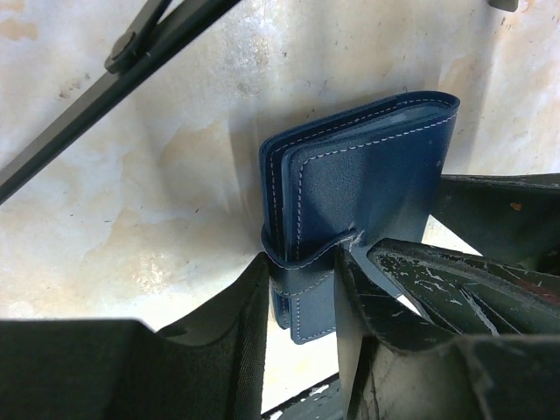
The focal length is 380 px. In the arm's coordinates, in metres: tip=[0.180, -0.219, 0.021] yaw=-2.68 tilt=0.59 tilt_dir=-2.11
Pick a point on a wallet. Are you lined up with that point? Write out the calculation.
Wallet: at (350, 166)
Where the gripper would land: (303, 259)
Error right in the picture ≈ 0.012 m
Error up in the picture ≈ 0.041 m
Picture right, in the arm's axes = (cos(yaw), sin(yaw)) = (cos(-2.68), sin(-2.68)) = (-0.895, -0.445)
Picture up, in the arm's axes = (-sin(yaw), cos(yaw)) = (0.445, -0.895)
Move = error right · picture right + error up · picture up = 0.012 · (-0.895, -0.445) + 0.041 · (0.445, -0.895) = (0.008, -0.042) m
New position = tip + move = (0.180, -0.219) + (0.008, -0.042) = (0.188, -0.261) m
Length of the move = √(0.008² + (-0.042)²) = 0.043 m
Lined up (within 0.02 m)? 0.043 ≥ 0.02, so no
